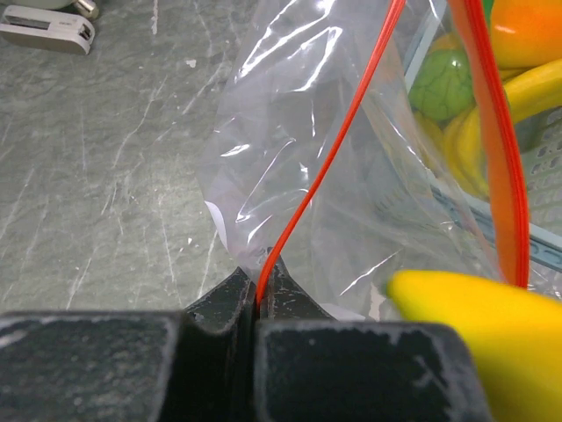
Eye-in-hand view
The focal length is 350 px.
Distance of the spot at 279,44 from camera < 25 centimetres? (yes/no)
No.

Between the spot at 343,219 and the spot at 283,300, what's the distance (centimeters)? No need to be exact. Spell it out.
Thirty centimetres.

Need the farther of the spot at 343,219 and the spot at 283,300 from the camera.
The spot at 343,219.

Tell me the distance from the viewpoint to the spot at 553,143. Measure in centimeters. No need to be exact. Spell it out.
Thirty-six centimetres.

Along the viewing direction, how far away is the spot at 502,18 (centimeters)? No need to be exact. Spell it out.
Thirty-one centimetres.

Tell me if the spot at 163,266 is beyond 27 centimetres from the camera. (yes/no)
Yes.

Give me the range from the camera to the spot at 142,56. Measure in centimeters. No need to be exact. Spell it out.
Forty-three centimetres.

